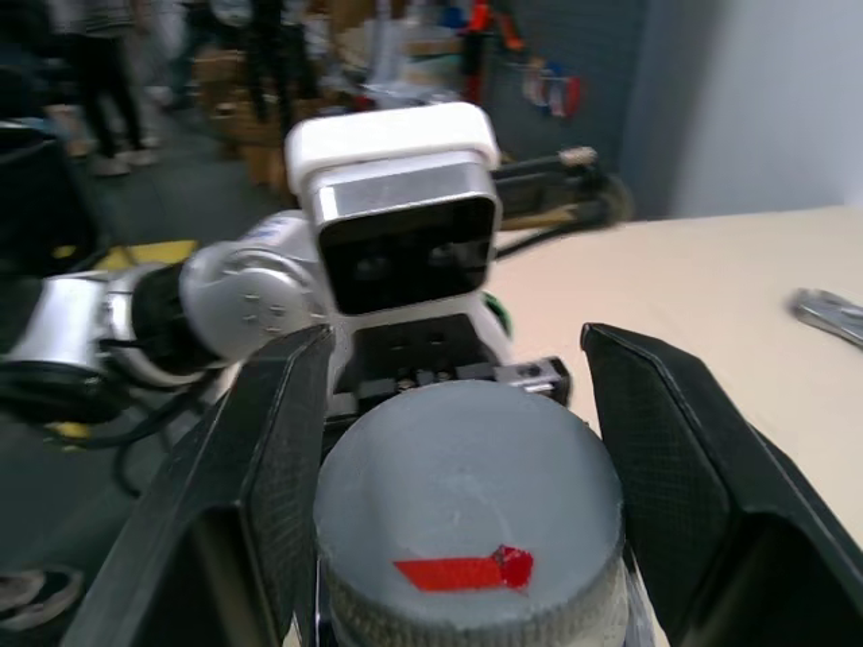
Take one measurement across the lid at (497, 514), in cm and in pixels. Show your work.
Physical span ≈ 4.5 cm
Opposite edges: (314, 514), (622, 514)
Apparent span = 622 − 314 = 308 px
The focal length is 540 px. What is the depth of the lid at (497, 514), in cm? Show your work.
Depth = focal length × physical span ÷ apparent span = 540 × 4.5 ÷ 308 = 7.9 cm
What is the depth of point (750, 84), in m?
0.839
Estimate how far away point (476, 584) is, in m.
0.069
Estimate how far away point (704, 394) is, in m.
0.069
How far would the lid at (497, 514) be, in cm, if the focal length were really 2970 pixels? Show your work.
Depth = focal length × physical span ÷ apparent span = 2970 × 4.5 ÷ 308 = 43.4 cm
